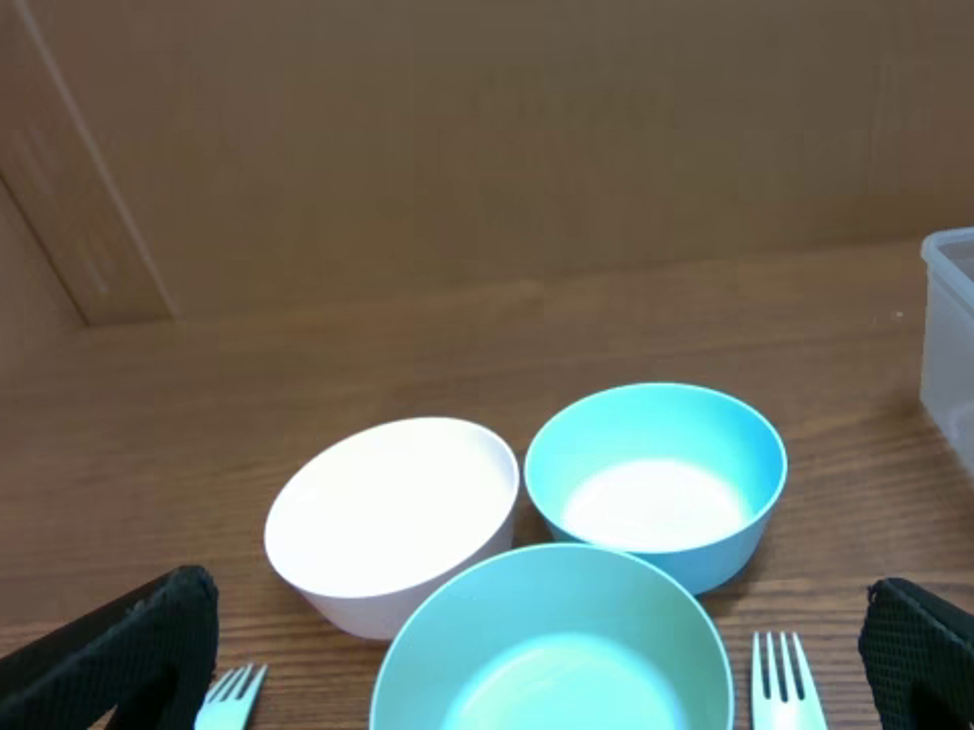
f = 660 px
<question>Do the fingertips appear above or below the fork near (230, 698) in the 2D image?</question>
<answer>above</answer>
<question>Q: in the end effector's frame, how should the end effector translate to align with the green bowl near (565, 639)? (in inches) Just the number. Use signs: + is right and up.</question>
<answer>0, -6</answer>
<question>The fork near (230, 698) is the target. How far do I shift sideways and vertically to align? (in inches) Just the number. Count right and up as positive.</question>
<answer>-5, -7</answer>
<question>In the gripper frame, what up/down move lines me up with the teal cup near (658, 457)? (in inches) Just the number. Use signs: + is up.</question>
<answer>-5</answer>
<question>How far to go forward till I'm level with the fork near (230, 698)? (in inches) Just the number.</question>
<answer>4</answer>
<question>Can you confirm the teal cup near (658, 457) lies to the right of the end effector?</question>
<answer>yes</answer>
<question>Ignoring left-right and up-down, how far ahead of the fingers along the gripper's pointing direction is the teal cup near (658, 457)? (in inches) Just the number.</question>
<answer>9</answer>
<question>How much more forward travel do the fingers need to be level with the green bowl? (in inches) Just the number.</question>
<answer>5</answer>
